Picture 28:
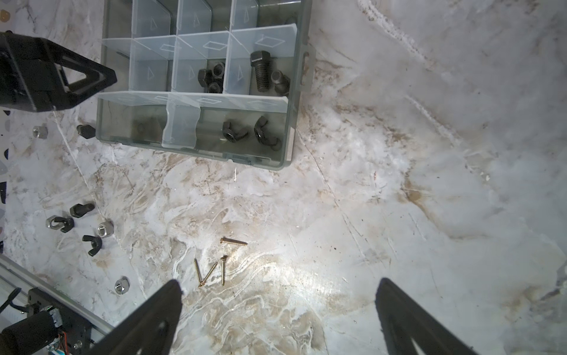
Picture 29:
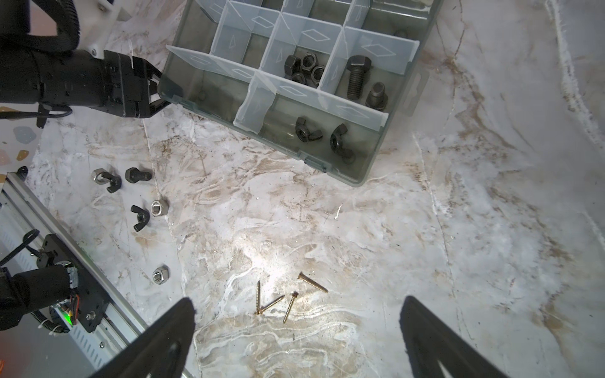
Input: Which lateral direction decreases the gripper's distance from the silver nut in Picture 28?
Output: left
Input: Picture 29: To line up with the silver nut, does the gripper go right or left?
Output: left
